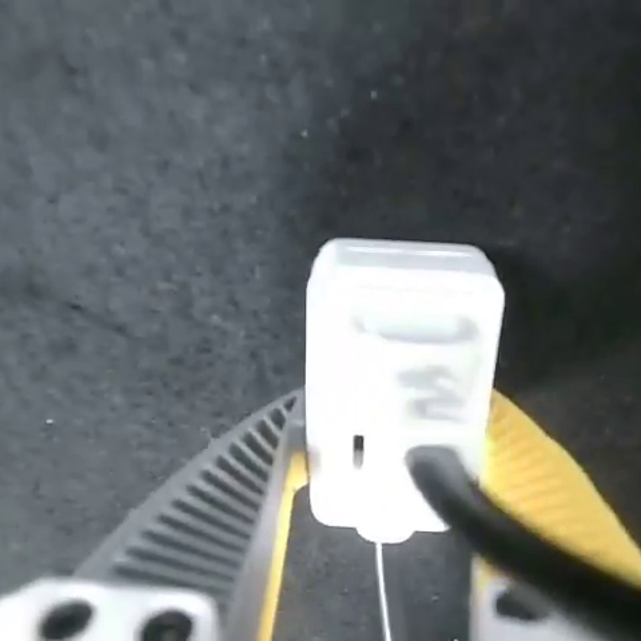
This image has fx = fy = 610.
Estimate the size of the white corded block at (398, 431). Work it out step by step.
Physical size ≈ 5.6 cm
Opposite edges: (393, 541), (408, 242)
Size in pixels = √((408 - 393)² + (541 - 242)²) = 299 px
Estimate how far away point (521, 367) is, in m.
0.12
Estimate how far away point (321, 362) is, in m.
0.10
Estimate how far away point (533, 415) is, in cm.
12.8
